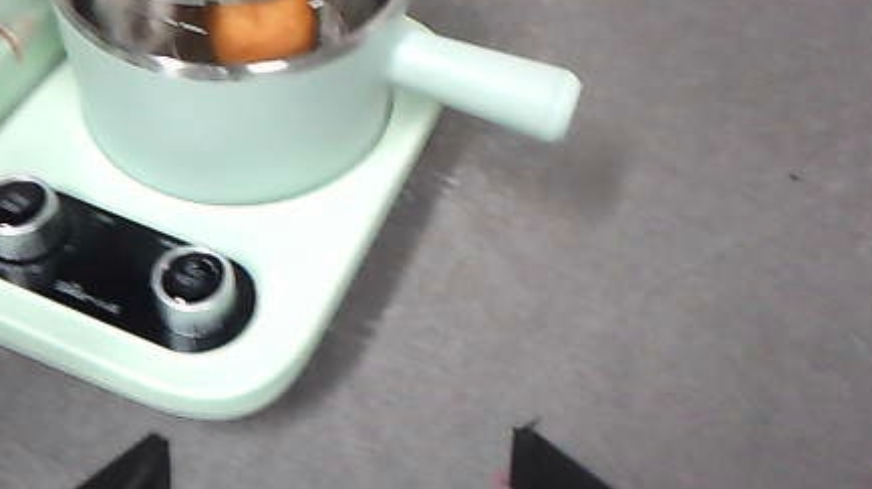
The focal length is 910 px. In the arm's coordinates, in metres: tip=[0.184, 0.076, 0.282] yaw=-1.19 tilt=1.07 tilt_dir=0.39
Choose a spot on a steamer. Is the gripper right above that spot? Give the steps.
Steamer: at (230, 97)
Where the gripper would land: below the image
Offset right in the image ≈ -0.044 m
Offset up in the image ≈ 0.218 m
Image right, in the arm's axes = (cos(yaw), sin(yaw)) = (cos(-1.19), sin(-1.19)) = (0.372, -0.928)
Image up, in the arm's axes = (-sin(yaw), cos(yaw)) = (0.928, 0.372)
Move = offset right × image right + offset up × image up = -0.044 × (0.372, -0.928) + 0.218 × (0.928, 0.372) = (0.186, 0.122) m
Target = tip + move = (0.184, 0.076) + (0.186, 0.122) = (0.370, 0.198) m
Length of the move = √(0.186² + 0.122²) = 0.222 m
Lined up (within 0.02 m)? 0.222 ≥ 0.02, so no
